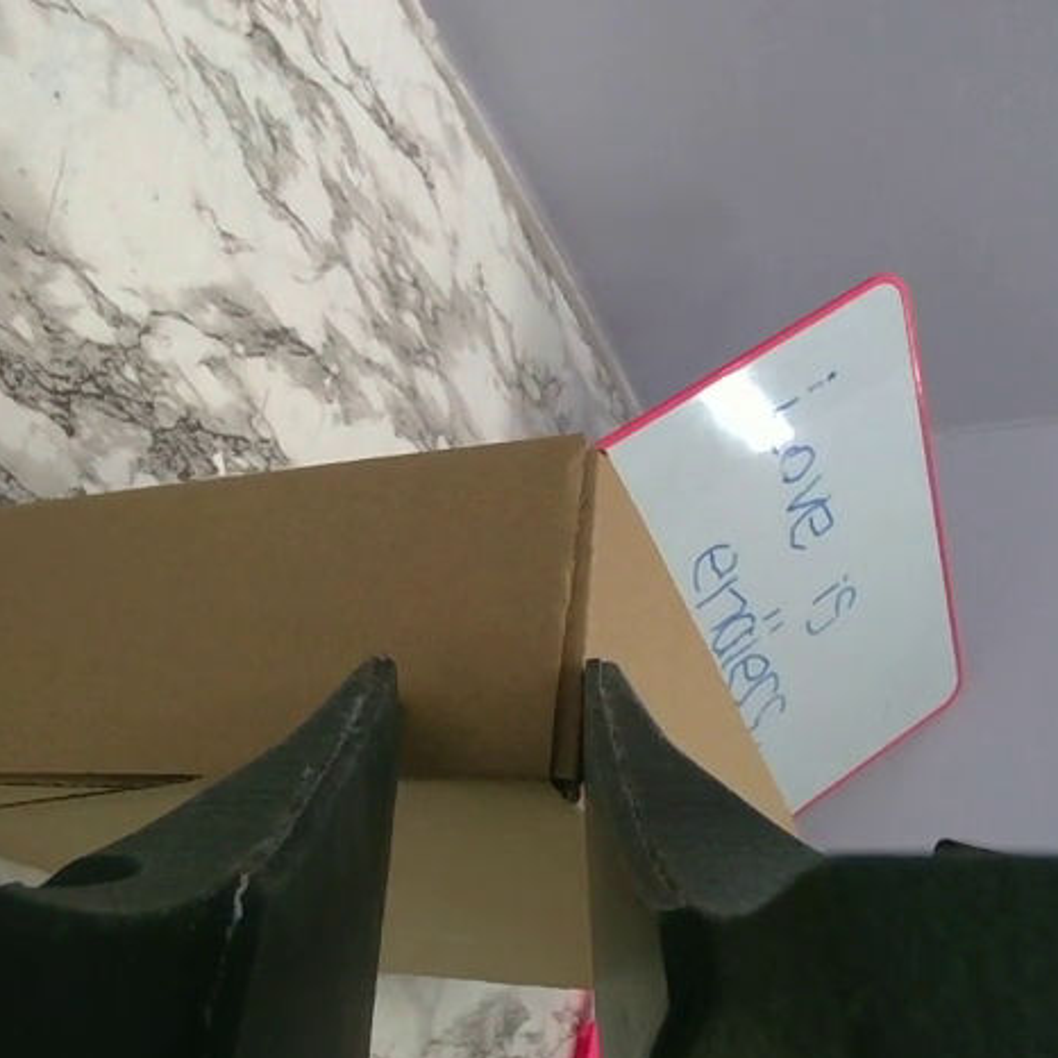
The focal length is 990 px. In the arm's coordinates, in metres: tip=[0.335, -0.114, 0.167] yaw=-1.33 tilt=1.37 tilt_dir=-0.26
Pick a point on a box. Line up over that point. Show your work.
Box: pixel (71, 648)
Spot straight below the gripper: (237, 685)
Error right in the image ≈ 0.002 m
Error up in the image ≈ 0.008 m
Image right, in the arm's axes = (cos(yaw), sin(yaw)) = (cos(-1.33), sin(-1.33)) = (0.238, -0.971)
Image up, in the arm's axes = (-sin(yaw), cos(yaw)) = (0.971, 0.238)
Move = error right * image right + error up * image up = 0.002 * (0.238, -0.971) + 0.008 * (0.971, 0.238) = (0.008, 0.000) m
Goal = tip + move = (0.335, -0.114) + (0.008, 0.000) = (0.343, -0.114) m
Distance to move = sqrt(0.008^2 + 0.000^2) = 0.008 m
Lined up to begin with (within 0.02 m)? 0.008 < 0.02, so yes
